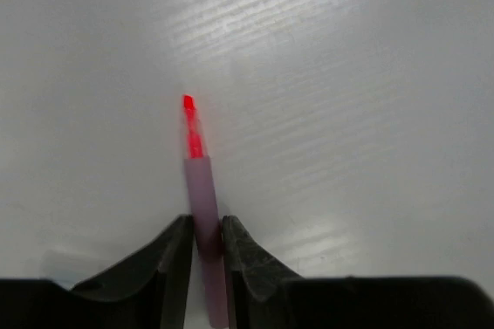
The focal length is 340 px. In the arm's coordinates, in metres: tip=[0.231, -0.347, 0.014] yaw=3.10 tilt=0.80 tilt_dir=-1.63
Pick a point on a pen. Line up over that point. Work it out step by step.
Pen: pixel (200, 189)
Spot straight below the gripper: (204, 221)
Offset right in the image ≈ -0.002 m
Offset up in the image ≈ 0.015 m
Image right, in the arm's axes = (cos(yaw), sin(yaw)) = (cos(3.10), sin(3.10)) = (-0.999, 0.042)
Image up, in the arm's axes = (-sin(yaw), cos(yaw)) = (-0.042, -0.999)
Move = offset right × image right + offset up × image up = -0.002 × (-0.999, 0.042) + 0.015 × (-0.042, -0.999) = (0.001, -0.015) m
New position = tip + move = (0.231, -0.347) + (0.001, -0.015) = (0.232, -0.362) m
Length of the move = √(0.001² + (-0.015)²) = 0.015 m
Lined up to begin with (within 0.02 m)? 0.015 < 0.02, so yes
